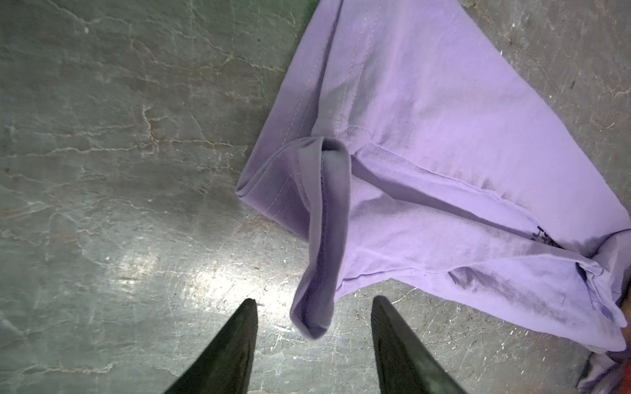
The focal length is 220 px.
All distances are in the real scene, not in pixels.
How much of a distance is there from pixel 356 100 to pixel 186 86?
94mm

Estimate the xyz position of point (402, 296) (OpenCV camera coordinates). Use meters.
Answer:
(0.075, 0.087, 0.190)

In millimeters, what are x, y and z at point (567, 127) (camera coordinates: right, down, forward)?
(268, -61, 234)

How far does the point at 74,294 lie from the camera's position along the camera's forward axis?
0.109 m

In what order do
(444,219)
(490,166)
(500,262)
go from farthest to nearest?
(500,262)
(490,166)
(444,219)

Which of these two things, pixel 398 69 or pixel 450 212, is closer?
pixel 398 69

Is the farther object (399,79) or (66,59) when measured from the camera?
(399,79)

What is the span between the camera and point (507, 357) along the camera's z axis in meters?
0.277

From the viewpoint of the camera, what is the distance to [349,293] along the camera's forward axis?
16.6 cm

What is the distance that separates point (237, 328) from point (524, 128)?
0.896ft

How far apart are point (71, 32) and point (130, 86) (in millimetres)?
26

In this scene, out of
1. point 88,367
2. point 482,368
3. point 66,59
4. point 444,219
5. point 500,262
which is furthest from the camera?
point 482,368

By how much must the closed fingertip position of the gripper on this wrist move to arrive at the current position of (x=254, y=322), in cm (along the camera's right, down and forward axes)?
(-2.5, 0.3, 0.0)

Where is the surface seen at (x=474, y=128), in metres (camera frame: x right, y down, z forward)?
(0.128, -0.046, 0.178)

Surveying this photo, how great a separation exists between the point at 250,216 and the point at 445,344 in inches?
9.29

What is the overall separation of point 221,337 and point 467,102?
20.8 centimetres

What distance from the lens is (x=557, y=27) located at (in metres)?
0.204

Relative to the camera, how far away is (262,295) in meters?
0.144

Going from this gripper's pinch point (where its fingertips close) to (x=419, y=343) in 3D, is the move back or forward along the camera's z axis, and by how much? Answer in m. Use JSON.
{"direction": "back", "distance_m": 0.032}

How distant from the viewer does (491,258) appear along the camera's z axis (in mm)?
198

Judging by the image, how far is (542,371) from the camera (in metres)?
0.323

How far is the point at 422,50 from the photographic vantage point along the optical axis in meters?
0.148

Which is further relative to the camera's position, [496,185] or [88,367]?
[496,185]

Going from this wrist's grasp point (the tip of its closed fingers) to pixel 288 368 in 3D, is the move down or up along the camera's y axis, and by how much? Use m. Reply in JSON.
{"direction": "down", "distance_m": 0.073}

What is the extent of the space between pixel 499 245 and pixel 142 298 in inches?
10.76

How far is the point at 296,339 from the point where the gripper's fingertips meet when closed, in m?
0.084

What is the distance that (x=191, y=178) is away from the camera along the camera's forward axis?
0.119 m
